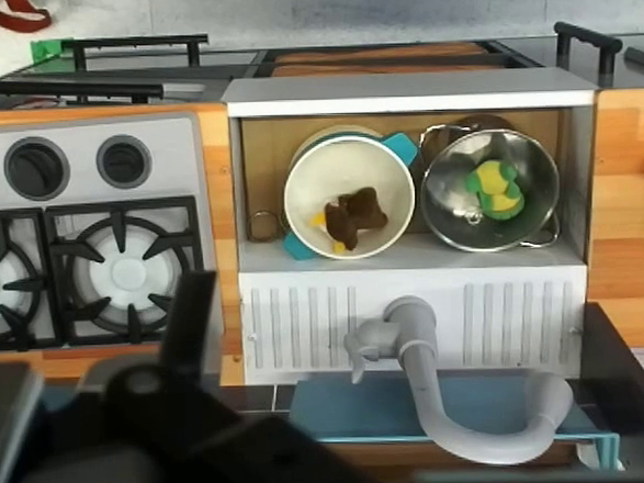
(1) More than 0.2 m between the camera and the spot at pixel x=108, y=452?
Solution: No
(2) need distance the spot at pixel x=11, y=19 to the spot at pixel x=563, y=85
[m]
Solution: 0.908
(3) Guess how far the spot at pixel x=563, y=85 is from the lens. [m]
Solution: 0.746
(4) Estimate how far the spot at pixel x=108, y=452 lies from the spot at pixel x=56, y=249 in the physical scene. [m]
Solution: 0.674
